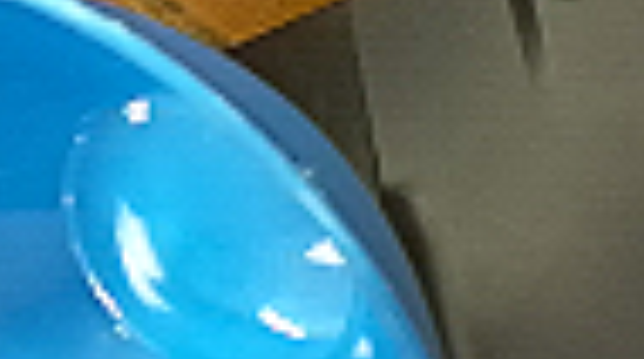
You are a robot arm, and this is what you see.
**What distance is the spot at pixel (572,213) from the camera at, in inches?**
16.0 in

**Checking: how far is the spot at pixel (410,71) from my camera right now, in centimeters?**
48.3 cm

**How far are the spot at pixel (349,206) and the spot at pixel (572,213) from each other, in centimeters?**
34.6 cm

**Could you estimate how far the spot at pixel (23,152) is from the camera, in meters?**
0.172 m

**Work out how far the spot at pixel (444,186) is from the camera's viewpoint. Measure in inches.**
17.9 in

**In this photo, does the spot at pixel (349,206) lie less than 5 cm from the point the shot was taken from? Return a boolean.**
false

